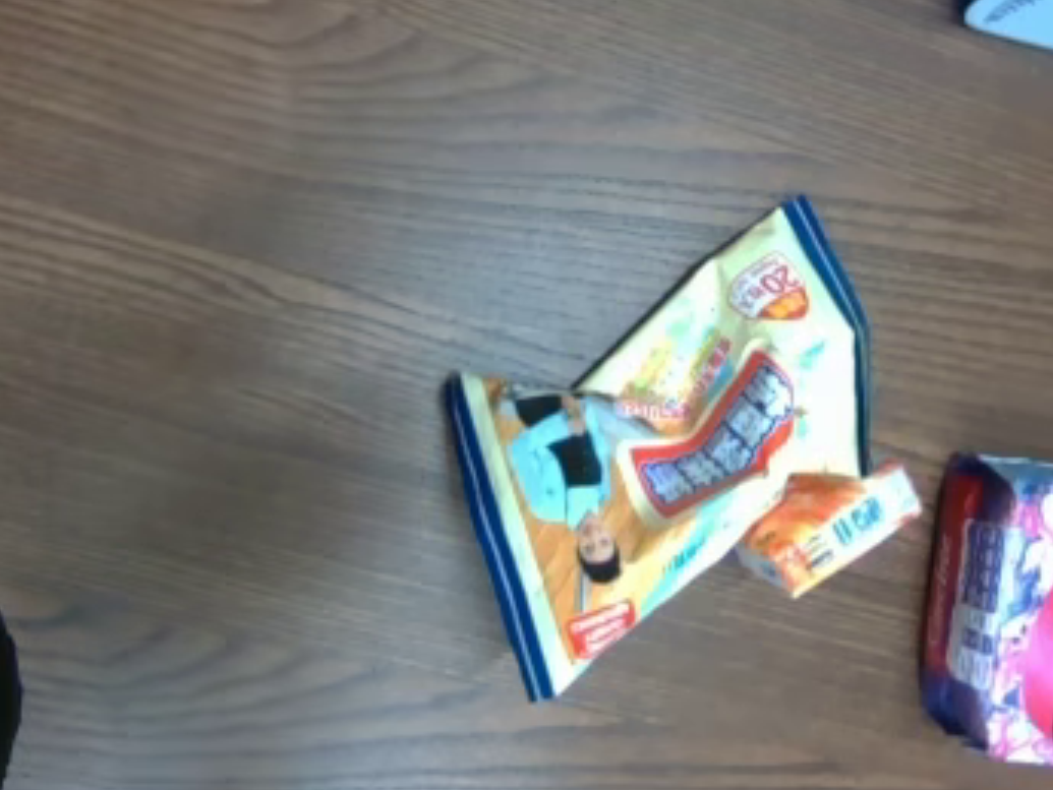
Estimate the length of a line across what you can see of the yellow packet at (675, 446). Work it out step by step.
True size ≈ 19.8 cm
Edge pixels: (483, 548), (869, 344)
Size in the image = √((869 - 483)² + (548 - 344)²) = 437 px
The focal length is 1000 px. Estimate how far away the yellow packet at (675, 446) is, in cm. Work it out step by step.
Distance = focal length · true size / size in the image = 1000 · 19.8 / 437 = 45.3 cm
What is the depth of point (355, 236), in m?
0.451
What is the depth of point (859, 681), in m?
0.483
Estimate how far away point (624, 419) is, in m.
0.436
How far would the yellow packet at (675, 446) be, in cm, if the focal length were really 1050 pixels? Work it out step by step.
Distance = focal length · true size / size in the image = 1050 · 19.8 / 437 = 47.6 cm
